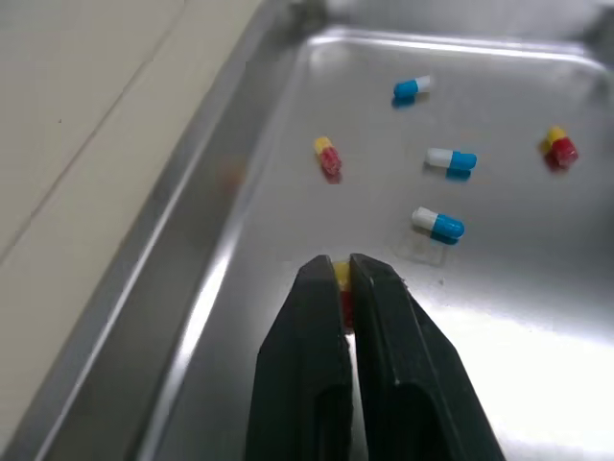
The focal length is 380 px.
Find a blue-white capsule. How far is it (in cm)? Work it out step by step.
Location: (436, 223)
Edges: (413, 214), (464, 232)
Apparent size = √((464 - 413)² + (232 - 214)²) = 54 px
True size ≈ 2.0 cm
Depth = focal length · true size / apparent size = 380 · 2.0 / 54 = 14.1 cm
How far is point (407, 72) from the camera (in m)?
0.213
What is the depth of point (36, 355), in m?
0.122
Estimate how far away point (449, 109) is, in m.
0.195
